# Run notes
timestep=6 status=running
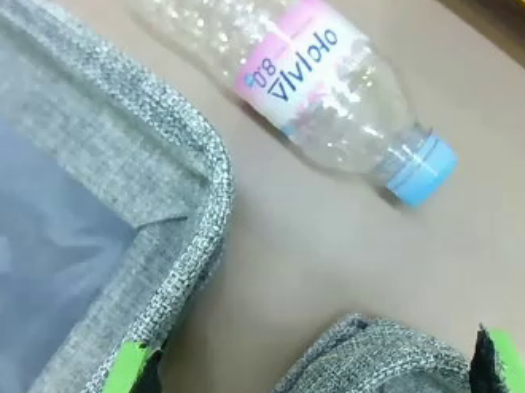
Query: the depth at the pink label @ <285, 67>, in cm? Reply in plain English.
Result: Measured from the camera, the pink label @ <285, 67> is 24.2 centimetres away.
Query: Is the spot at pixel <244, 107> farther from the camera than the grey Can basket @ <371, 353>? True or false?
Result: true
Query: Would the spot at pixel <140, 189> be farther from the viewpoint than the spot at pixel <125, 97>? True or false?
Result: true
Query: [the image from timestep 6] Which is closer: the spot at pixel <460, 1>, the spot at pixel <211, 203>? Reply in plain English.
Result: Of the spot at pixel <460, 1> and the spot at pixel <211, 203>, nearest the camera position is the spot at pixel <211, 203>.
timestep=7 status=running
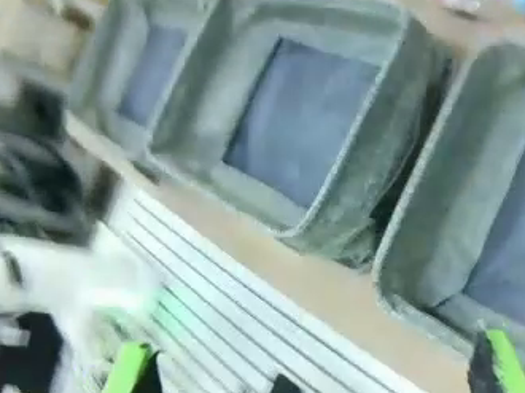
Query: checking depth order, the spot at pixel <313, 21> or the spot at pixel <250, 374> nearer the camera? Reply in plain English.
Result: Between the spot at pixel <313, 21> and the spot at pixel <250, 374>, the lens is nearest to the spot at pixel <313, 21>.
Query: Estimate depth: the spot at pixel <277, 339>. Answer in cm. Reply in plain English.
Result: The distance from the camera to the spot at pixel <277, 339> is 77.3 centimetres.
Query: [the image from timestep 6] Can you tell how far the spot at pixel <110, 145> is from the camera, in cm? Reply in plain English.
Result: In camera coordinates, the spot at pixel <110, 145> has a depth of 23.9 centimetres.
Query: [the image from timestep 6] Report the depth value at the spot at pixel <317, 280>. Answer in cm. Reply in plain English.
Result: The spot at pixel <317, 280> sits 26.4 centimetres from the camera.
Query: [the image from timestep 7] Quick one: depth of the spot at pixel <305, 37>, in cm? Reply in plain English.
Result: The range from the camera to the spot at pixel <305, 37> is 63.7 centimetres.
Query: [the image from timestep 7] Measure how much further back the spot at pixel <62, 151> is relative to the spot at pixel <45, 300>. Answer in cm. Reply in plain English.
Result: Measured from the camera, the spot at pixel <62, 151> sits behind the spot at pixel <45, 300> by 170.3 centimetres.
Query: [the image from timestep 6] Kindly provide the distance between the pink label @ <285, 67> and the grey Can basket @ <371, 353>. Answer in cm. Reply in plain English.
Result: Measured in 3D, the distance from the pink label @ <285, 67> to the grey Can basket @ <371, 353> is 12.6 centimetres.
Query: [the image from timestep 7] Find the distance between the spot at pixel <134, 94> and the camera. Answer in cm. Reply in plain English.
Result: The scene depth at the spot at pixel <134, 94> is 88.8 centimetres.
